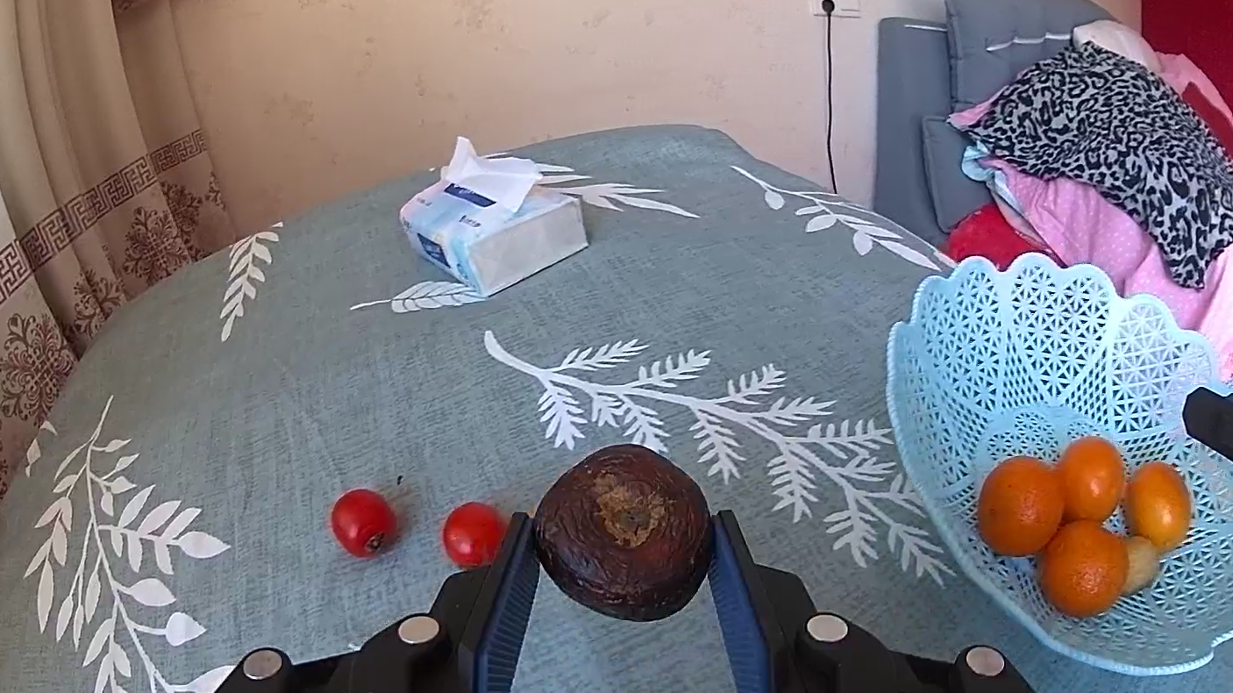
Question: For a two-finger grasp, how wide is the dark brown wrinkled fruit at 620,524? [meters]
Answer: about 0.038 m

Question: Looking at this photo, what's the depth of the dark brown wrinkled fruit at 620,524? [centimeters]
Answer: about 10.9 cm

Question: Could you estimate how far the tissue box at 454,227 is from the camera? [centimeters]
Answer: about 33.5 cm

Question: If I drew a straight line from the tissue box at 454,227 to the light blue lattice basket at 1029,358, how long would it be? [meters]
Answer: about 0.353 m

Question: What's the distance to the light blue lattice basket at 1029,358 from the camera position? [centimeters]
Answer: about 22.3 cm

